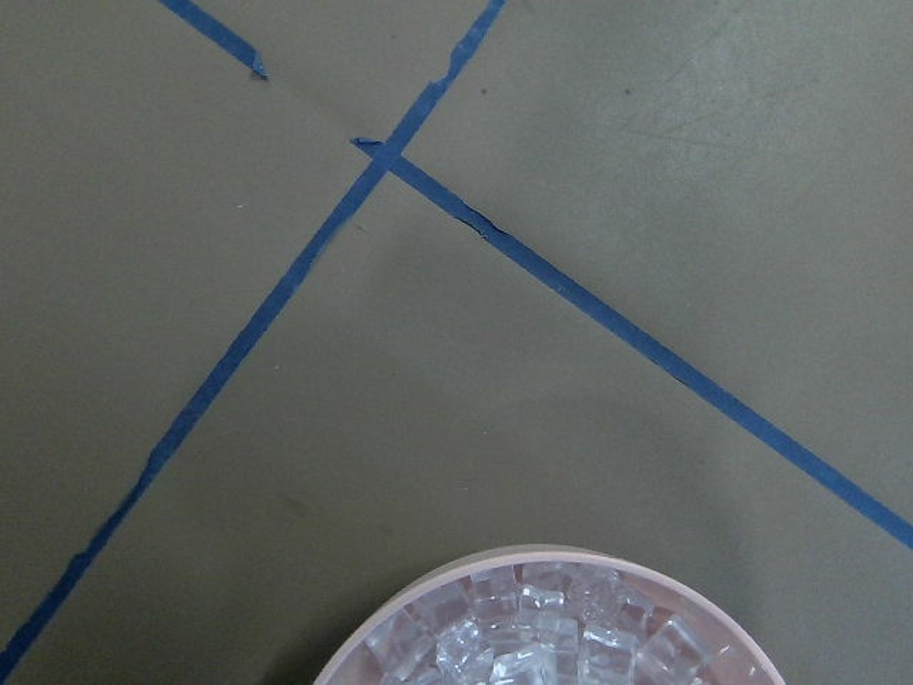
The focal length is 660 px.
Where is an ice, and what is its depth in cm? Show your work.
Pixel: (607, 650)
Edges: (579, 653), (633, 659)
Size in pixels = √((633 - 579)² + (659 - 653)²) = 54 px
Actual size ≈ 2.4 cm
Depth = focal length × actual size / size in pixels = 660 × 2.4 / 54 = 29.3 cm
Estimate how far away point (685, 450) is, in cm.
34.2
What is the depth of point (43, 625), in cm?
33.3
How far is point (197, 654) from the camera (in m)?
0.335
